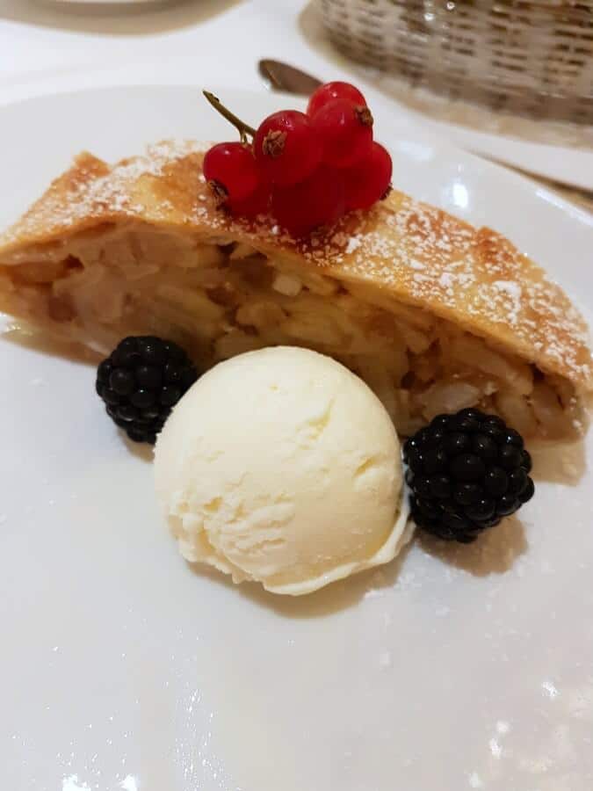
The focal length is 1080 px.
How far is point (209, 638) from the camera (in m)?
0.21
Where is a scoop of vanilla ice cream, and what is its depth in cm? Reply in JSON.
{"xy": [283, 471], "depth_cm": 21.5}
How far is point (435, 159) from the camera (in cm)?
28.4
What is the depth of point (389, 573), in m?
0.22
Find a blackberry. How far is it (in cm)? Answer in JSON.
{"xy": [466, 475], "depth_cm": 21.3}
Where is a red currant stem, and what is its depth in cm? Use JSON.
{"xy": [230, 116], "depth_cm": 21.5}
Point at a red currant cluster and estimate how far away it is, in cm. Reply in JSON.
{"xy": [302, 163], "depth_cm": 21.5}
